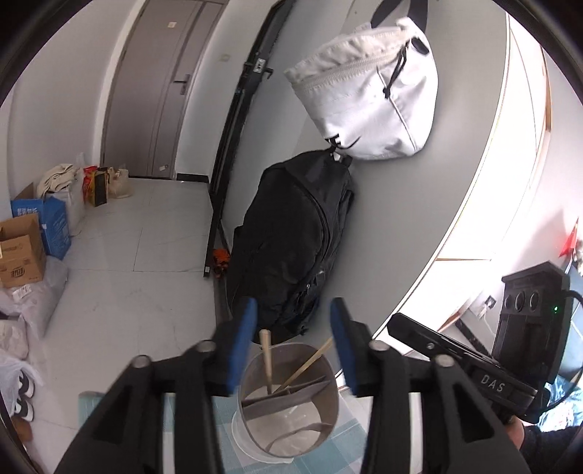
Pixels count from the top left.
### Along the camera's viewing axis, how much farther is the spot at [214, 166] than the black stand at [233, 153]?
approximately 111.4 centimetres

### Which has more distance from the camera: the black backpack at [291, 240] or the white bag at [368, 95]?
the black backpack

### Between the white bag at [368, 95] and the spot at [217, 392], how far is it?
approximately 32.1 centimetres

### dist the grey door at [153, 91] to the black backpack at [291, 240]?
approximately 214.9 centimetres

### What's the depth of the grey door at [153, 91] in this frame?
approximately 137.6 centimetres

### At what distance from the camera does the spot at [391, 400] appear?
approximately 4.6 centimetres

